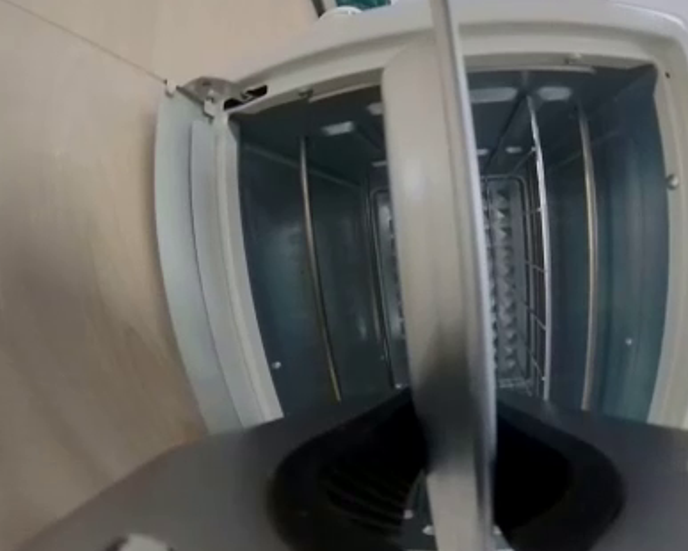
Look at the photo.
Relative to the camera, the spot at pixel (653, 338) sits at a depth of 2.9in.
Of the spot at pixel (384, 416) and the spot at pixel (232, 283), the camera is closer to the spot at pixel (384, 416).
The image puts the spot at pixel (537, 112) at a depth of 4.4in.
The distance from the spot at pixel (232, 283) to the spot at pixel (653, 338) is 8.5in.
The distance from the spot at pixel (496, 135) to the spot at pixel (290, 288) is 7.3in.
